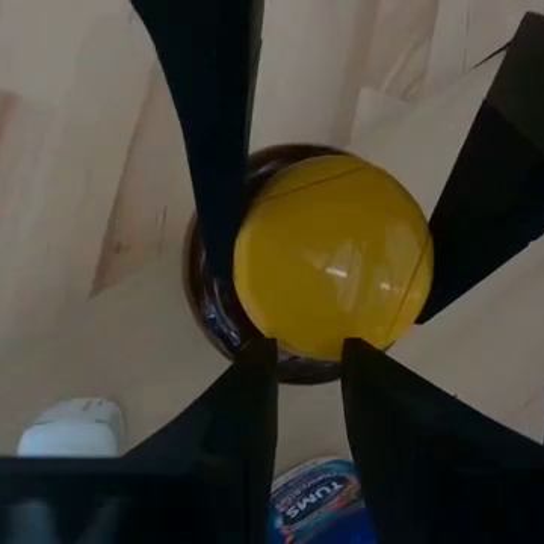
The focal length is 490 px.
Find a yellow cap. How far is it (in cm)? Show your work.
Position in the image: (333, 250)
Edge pixels: (289, 351), (380, 169)
Apparent span = √((380 − 289)² + (351 − 169)²) = 203 px
Actual span ≈ 4.7 cm
Depth = focal length × actual span / apparent span = 490 × 4.7 / 203 = 11.3 cm
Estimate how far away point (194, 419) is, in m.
0.067
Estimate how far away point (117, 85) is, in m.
0.303
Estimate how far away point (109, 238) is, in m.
0.297
